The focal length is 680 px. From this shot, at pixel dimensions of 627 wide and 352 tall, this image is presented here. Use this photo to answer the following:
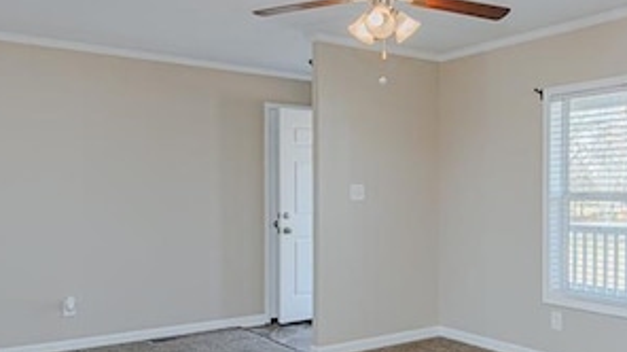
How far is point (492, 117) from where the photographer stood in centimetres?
519

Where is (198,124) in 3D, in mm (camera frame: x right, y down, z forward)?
(-999, -451, 6140)

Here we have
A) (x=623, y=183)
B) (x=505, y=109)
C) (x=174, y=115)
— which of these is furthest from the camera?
(x=174, y=115)

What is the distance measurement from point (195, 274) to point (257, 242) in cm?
65

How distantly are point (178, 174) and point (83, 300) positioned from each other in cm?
128

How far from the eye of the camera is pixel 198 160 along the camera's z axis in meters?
6.13

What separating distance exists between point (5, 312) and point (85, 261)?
0.67 m

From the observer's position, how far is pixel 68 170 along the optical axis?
553 centimetres

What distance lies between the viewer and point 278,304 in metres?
6.35

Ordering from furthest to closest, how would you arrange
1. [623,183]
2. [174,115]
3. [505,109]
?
[174,115]
[505,109]
[623,183]

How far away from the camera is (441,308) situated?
564 cm

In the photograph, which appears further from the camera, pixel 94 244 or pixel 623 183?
pixel 94 244

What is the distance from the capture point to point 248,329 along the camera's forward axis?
20.1 feet

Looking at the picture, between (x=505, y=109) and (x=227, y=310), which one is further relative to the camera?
(x=227, y=310)

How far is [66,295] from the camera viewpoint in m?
5.50

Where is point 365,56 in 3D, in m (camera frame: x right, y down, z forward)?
(0.42, -0.93, 5.33)

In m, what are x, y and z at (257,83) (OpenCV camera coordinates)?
(-0.51, -0.86, 6.48)

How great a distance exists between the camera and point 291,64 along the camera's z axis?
6258 mm

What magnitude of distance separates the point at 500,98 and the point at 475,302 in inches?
63.9

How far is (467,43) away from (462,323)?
2247mm

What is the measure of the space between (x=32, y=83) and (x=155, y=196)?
128 cm

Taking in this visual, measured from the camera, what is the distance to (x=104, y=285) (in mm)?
5666

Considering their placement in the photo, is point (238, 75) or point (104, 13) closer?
point (104, 13)
